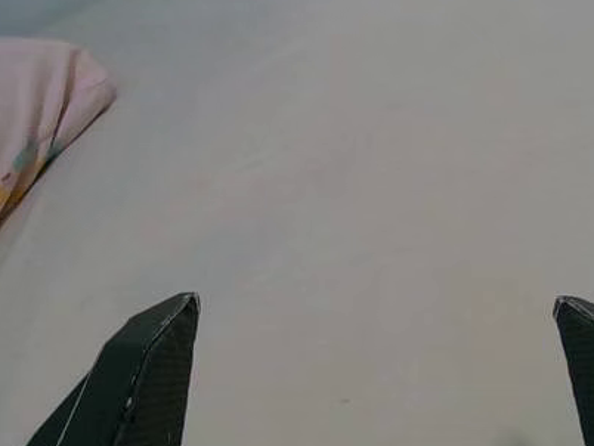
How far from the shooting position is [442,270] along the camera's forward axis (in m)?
0.243

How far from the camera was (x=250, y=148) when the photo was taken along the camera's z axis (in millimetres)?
405

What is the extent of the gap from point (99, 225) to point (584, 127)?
12.43 inches

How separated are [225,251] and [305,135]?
100 mm

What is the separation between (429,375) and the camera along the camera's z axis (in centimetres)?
20.9

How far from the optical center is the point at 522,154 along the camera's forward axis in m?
0.274

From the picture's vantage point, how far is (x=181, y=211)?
387mm

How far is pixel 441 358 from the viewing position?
21.2 centimetres

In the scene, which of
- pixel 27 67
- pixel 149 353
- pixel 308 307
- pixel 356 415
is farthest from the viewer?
pixel 27 67

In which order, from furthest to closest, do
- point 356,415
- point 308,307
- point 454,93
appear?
point 454,93 → point 308,307 → point 356,415

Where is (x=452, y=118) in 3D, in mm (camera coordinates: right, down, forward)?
(85, -56, 322)

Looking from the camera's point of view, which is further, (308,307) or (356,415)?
(308,307)

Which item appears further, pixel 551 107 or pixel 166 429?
pixel 551 107

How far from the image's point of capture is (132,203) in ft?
1.406

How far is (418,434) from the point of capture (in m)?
0.195

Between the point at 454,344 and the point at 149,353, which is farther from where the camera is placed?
the point at 454,344

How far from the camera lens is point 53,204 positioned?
478 millimetres

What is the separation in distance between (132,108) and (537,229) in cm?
42.2

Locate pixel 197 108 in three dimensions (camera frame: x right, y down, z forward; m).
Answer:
(-0.081, -0.094, 0.500)

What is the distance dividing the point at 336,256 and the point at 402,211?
38 millimetres

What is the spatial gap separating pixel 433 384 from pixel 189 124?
334 mm

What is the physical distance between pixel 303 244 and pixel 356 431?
113 millimetres

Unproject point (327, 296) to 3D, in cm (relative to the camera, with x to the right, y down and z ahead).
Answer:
(1.4, 3.2, 26.4)
